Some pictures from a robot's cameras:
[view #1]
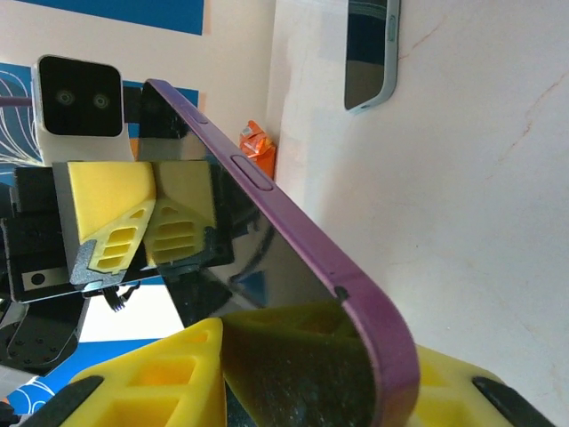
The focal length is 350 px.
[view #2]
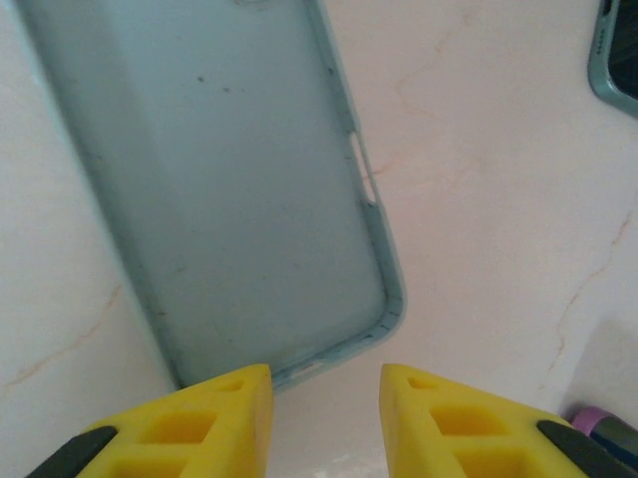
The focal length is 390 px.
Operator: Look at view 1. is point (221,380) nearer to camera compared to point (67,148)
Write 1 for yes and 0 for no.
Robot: 1
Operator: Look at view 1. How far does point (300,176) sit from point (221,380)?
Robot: They're about 422mm apart.
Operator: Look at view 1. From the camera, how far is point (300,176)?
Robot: It's roughly 482mm from the lens.
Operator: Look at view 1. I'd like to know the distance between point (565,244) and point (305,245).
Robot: Just about 152mm.
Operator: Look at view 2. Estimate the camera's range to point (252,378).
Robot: 82mm, roughly.
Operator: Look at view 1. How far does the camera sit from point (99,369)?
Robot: Roughly 65mm.
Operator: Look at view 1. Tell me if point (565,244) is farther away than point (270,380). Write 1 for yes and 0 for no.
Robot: 1
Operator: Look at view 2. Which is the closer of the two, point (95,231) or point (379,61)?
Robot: Point (95,231) is nearer the lens.
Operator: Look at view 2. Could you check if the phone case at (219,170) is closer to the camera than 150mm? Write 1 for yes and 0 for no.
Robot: 1
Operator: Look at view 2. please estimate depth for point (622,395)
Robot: Depth: 174mm.
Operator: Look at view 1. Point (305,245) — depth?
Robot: Looks like 62mm.
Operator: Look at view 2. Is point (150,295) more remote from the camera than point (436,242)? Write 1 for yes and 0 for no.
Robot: 0
